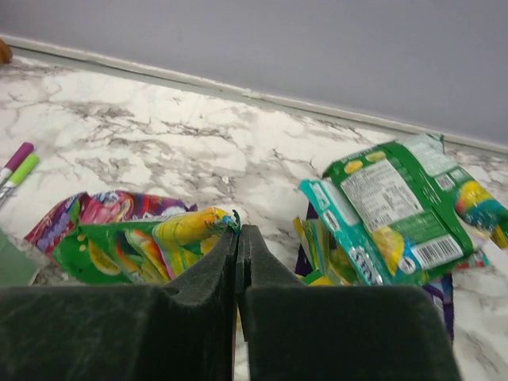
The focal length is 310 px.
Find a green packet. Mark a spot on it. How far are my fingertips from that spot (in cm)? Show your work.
Where the fingertips would meet: at (241, 230), depth ≈ 14.9 cm
Green packet: at (406, 213), depth ≈ 25.6 cm
Ahead = object depth - fingertip depth = 25.6 - 14.9 = 10.7 cm
Right of the fingertips ≈ 13.2 cm
Down from the fingertips ≈ 0.0 cm
Distance = √(ahead² + right² + down²) = √(10.7² + 13.2² + 0.0²) = 17.0 cm
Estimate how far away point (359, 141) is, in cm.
45.8
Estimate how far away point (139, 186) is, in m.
0.383
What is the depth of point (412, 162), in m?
0.283
